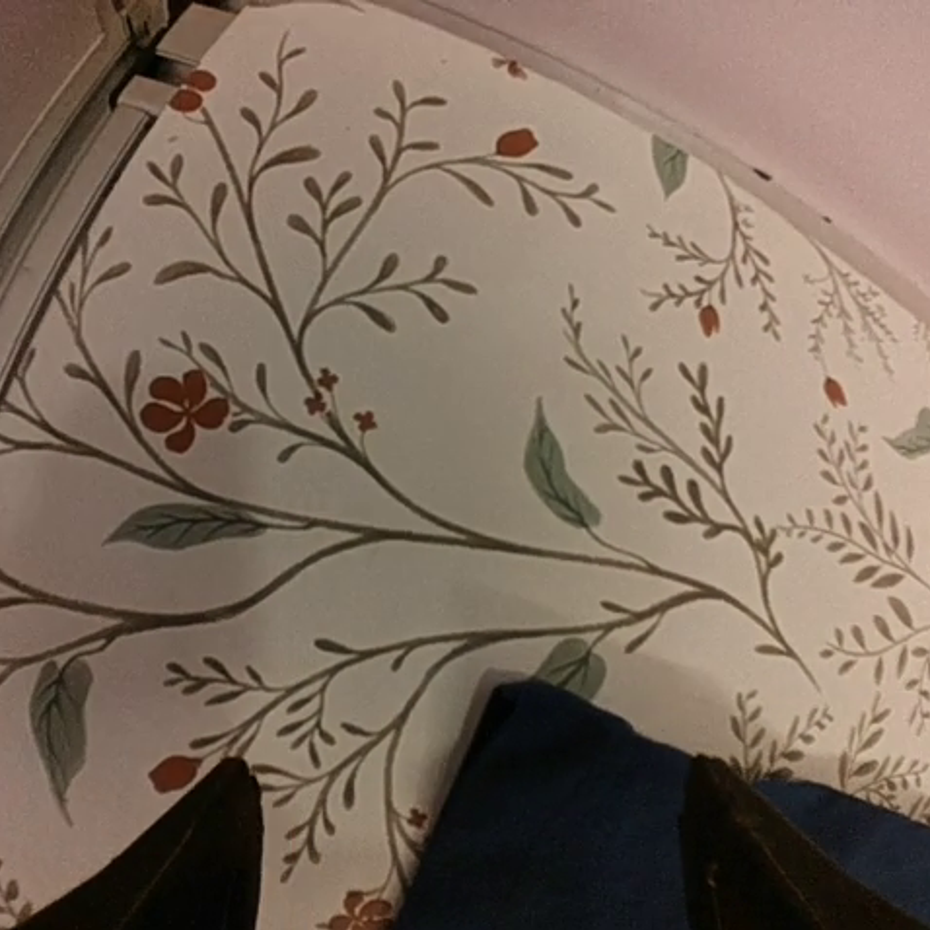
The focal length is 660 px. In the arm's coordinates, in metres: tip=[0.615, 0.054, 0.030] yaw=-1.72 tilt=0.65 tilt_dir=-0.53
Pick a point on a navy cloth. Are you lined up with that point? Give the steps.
Navy cloth: at (555, 837)
Going straight down, the gripper lands at: (433, 747)
Offset right in the image ≈ 0.026 m
Offset up in the image ≈ -0.022 m
Image right, in the arm's axes = (cos(yaw), sin(yaw)) = (cos(-1.72), sin(-1.72)) = (-0.149, -0.989)
Image up, in the arm's axes = (-sin(yaw), cos(yaw)) = (0.989, -0.149)
Move = offset right × image right + offset up × image up = 0.026 × (-0.149, -0.989) + (-0.022) × (0.989, -0.149) = (-0.026, -0.022) m
Goal = tip + move = (0.615, 0.054) + (-0.026, -0.022) = (0.589, 0.032) m
Distance to move = √((-0.026)² + (-0.022)²) = 0.034 m
Lined up (within 0.02 m)? 0.034 ≥ 0.02, so no
